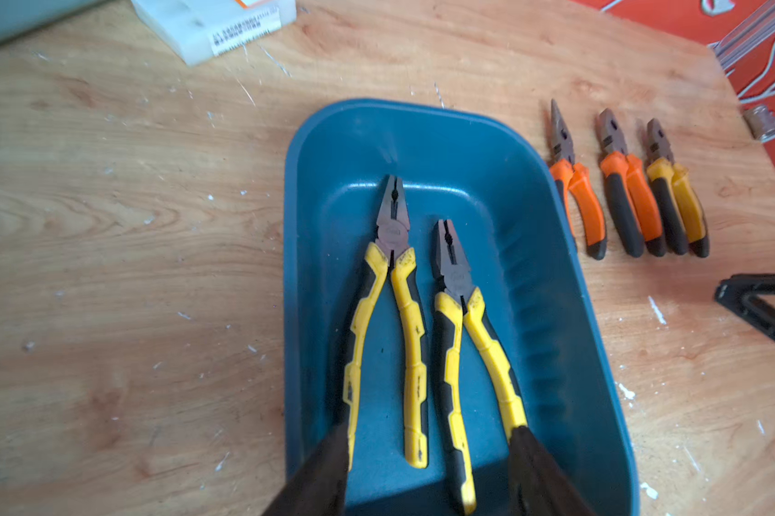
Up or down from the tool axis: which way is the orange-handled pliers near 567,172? up
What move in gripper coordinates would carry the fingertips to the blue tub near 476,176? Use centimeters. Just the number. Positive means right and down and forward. (4.1, -3.8, 18.3)
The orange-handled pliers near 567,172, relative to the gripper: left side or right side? right
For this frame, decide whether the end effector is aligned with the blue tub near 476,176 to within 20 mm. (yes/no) no
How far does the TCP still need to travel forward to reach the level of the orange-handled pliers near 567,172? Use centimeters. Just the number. 22.8
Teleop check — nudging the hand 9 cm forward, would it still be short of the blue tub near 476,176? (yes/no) yes
